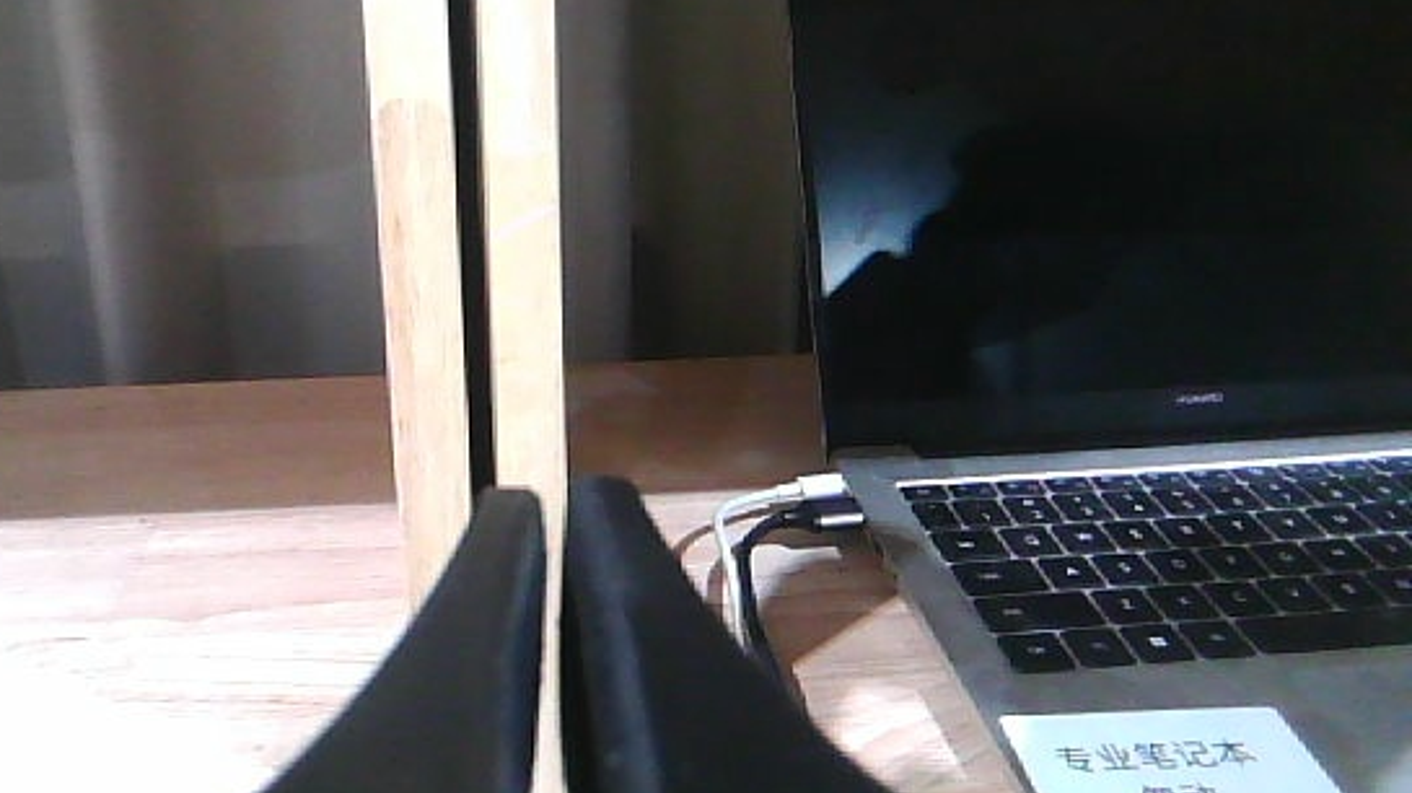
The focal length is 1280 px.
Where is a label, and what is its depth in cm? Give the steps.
Position in the image: (1185, 778)
Opposite edges: (1029, 787), (1330, 776)
Size in the image = √((1330 - 1029)² + (787 - 776)²) = 301 px
Physical size ≈ 7.9 cm
Depth = focal length × physical size / size in the image = 1280 × 7.9 / 301 = 33.6 cm
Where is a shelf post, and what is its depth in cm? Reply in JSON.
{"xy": [413, 73], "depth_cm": 27.4}
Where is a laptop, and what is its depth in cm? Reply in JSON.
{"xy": [1104, 203], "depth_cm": 51.7}
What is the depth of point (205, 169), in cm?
64.6
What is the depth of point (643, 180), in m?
0.655
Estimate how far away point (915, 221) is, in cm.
51.1
